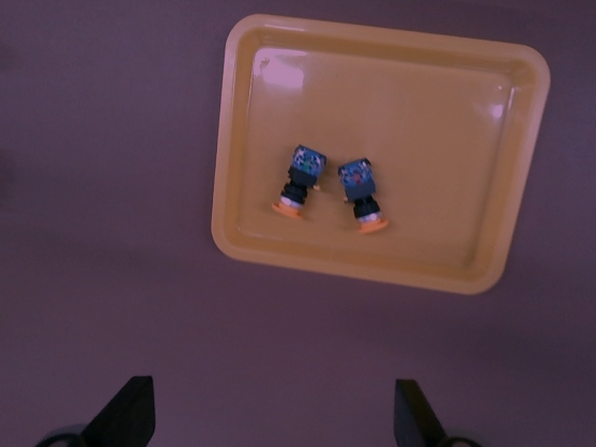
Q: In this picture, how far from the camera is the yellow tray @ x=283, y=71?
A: 46.5cm
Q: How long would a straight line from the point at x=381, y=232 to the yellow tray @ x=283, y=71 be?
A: 21.5cm
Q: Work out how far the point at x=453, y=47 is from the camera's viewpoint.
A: 41.8cm
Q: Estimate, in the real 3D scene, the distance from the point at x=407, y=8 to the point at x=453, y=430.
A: 51.2cm
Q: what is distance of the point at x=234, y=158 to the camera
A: 47.5cm
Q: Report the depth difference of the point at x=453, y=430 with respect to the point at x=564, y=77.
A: 8.9cm
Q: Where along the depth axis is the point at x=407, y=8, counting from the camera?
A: 44.0cm
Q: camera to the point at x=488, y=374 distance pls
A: 50.5cm
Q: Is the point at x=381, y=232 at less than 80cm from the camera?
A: Yes
